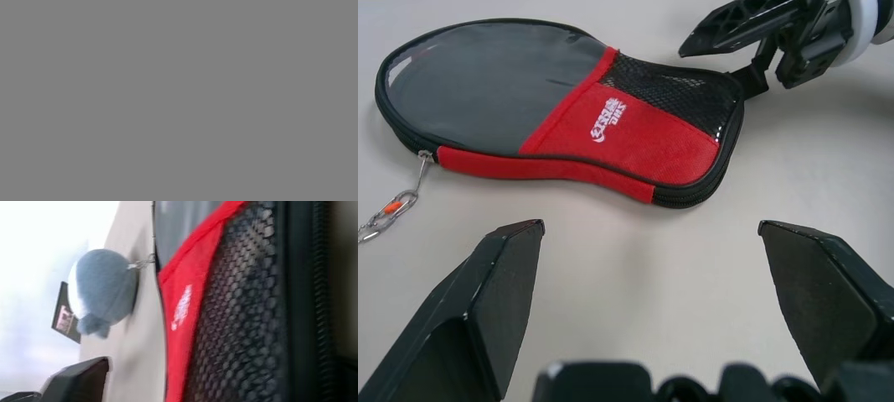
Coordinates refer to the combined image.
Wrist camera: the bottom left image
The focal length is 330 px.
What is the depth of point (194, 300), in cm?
13.5
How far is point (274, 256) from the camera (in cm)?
9.4
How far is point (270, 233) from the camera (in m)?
0.10
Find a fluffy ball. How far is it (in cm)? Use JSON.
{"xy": [104, 292], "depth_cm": 32.3}
